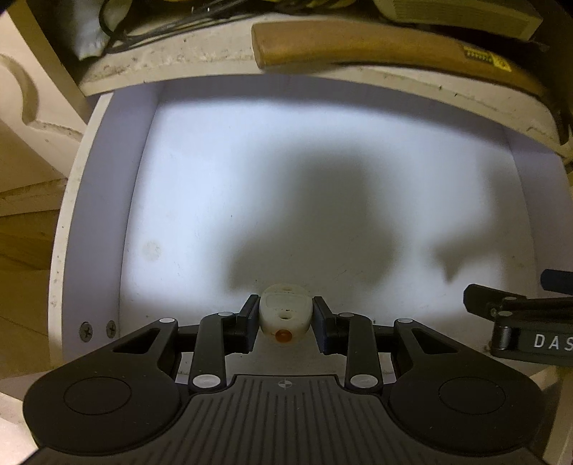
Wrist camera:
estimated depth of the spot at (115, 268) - 6.4 inches.
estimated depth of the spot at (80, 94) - 4.7 inches.
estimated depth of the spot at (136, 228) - 7.1 inches.
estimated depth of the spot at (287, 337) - 5.0 inches.
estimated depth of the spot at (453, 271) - 7.4 inches.
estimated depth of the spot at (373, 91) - 8.8 inches.
